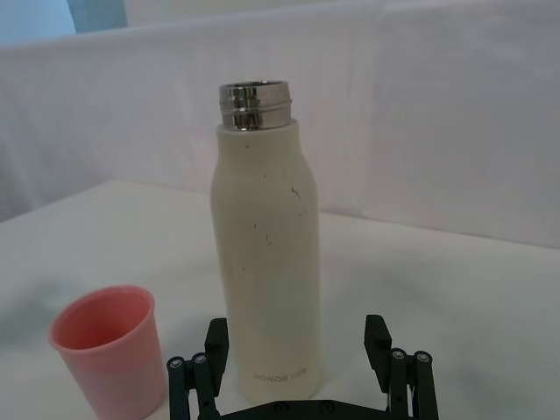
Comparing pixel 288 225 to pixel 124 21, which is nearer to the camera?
pixel 288 225

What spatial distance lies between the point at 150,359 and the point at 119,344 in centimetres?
3.7

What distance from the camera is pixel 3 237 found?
57.7 centimetres

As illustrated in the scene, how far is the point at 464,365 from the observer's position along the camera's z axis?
28.0cm

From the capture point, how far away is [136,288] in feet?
0.883

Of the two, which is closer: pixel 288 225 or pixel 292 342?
pixel 288 225

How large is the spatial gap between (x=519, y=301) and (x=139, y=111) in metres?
0.669

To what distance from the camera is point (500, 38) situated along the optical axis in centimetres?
36.9

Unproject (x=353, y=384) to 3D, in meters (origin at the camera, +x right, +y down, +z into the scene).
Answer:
(0.059, 0.140, 0.272)

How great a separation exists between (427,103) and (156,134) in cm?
48.7

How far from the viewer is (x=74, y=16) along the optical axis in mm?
981

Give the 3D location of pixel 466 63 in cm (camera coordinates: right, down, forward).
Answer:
(21.3, -16.7, 39.2)

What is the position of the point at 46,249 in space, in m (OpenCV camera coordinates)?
(-0.353, 0.060, 0.521)

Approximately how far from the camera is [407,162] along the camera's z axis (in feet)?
1.539

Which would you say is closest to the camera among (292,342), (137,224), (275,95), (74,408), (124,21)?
(275,95)

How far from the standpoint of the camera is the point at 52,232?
0.578 meters

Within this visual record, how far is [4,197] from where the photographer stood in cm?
95.3

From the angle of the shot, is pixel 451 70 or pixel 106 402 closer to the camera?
pixel 106 402

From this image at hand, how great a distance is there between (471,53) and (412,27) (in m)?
0.074

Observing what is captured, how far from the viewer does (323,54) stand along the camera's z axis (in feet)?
1.520

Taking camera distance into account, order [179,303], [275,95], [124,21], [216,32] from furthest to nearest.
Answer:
[124,21] → [216,32] → [179,303] → [275,95]

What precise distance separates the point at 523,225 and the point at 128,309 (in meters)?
0.465

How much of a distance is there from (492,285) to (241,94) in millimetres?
346
